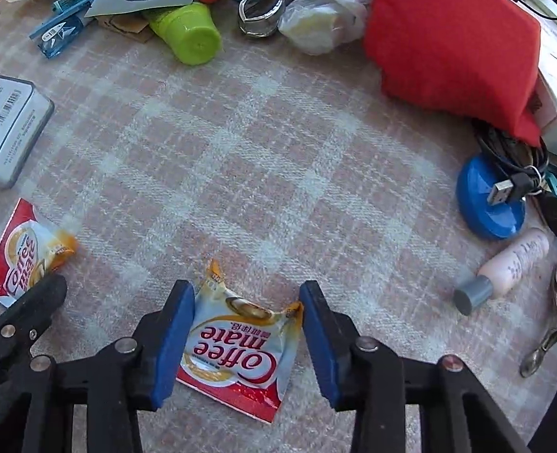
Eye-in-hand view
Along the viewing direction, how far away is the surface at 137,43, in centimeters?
around 15.7 centimeters

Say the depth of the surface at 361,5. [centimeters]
around 12.5 centimeters

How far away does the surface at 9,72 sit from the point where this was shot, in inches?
around 6.0 inches

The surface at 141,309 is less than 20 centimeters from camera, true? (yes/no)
yes

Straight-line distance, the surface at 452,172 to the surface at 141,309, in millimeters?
around 178 millimeters

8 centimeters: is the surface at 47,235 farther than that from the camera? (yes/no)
yes

